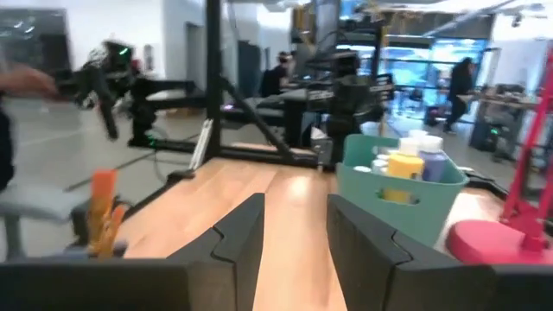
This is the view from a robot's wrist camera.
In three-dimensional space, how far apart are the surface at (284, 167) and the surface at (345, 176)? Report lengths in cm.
roughly 34.5cm
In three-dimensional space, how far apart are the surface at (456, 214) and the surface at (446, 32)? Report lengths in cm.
roughly 587.3cm
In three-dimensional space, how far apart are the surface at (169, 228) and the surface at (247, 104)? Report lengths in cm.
roughly 41.3cm
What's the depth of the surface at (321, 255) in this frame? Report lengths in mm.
roughly 405mm
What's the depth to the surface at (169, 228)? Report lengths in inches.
roughly 17.7in
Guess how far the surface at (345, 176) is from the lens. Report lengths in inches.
roughly 16.7in
